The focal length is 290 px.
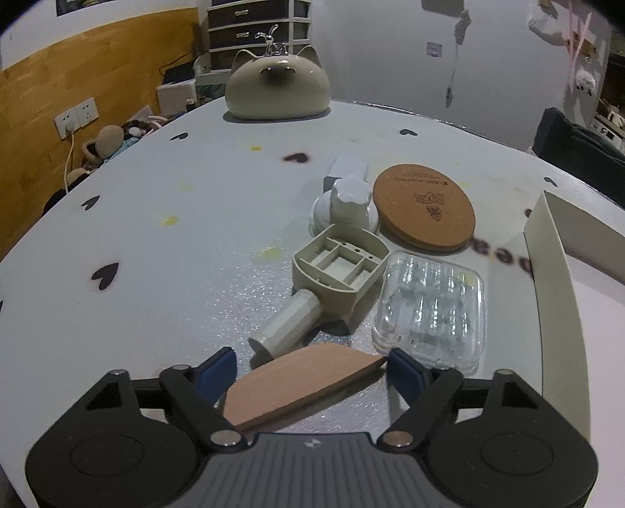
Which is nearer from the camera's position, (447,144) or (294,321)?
(294,321)

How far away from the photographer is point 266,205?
254 mm

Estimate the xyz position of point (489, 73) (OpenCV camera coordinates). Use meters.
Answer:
(0.624, -0.747, 0.675)

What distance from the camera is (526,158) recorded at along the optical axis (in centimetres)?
38.0

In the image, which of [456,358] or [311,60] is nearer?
[456,358]

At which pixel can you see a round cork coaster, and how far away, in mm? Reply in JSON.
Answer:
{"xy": [423, 205], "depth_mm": 229}

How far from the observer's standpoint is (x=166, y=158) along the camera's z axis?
334 millimetres

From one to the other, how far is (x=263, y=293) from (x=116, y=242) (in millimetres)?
162

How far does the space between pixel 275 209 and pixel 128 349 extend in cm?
16.7

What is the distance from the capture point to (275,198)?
26.1 centimetres

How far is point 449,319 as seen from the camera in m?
0.17

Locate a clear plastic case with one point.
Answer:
(431, 308)

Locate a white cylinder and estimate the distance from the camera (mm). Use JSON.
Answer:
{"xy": [346, 207], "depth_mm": 197}

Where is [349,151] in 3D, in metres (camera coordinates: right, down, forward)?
(0.045, -0.163, 0.328)

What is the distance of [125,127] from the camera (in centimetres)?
79.9

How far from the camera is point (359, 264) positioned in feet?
0.60

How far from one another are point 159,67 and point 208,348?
1270 mm

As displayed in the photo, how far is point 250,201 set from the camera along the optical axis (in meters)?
0.26

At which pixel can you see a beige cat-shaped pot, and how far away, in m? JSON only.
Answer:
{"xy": [277, 88], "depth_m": 0.363}

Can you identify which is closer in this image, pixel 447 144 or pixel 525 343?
pixel 525 343

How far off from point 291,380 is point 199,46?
149.0 centimetres
